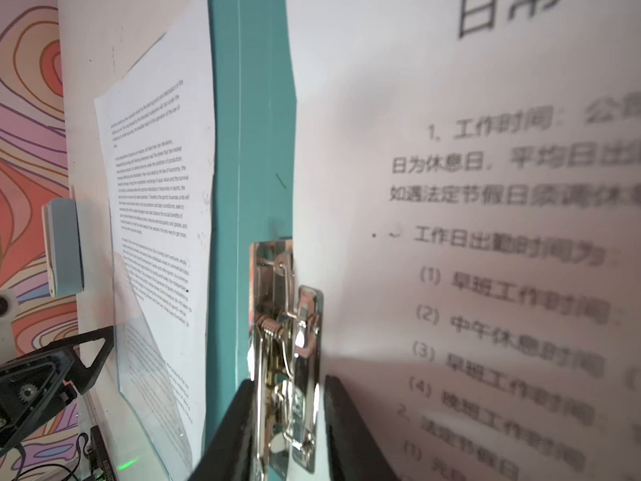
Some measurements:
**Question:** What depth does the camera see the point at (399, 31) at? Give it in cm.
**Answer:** About 7.1 centimeters

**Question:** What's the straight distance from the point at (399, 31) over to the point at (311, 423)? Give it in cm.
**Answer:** About 11.6 centimeters

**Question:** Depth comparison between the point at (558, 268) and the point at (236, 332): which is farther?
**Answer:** The point at (236, 332)

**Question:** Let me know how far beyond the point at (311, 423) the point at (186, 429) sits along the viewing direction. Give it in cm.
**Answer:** About 8.0 centimeters

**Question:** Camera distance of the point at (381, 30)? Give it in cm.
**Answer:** About 7.4 centimeters

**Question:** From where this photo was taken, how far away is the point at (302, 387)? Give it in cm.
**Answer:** About 9.6 centimeters

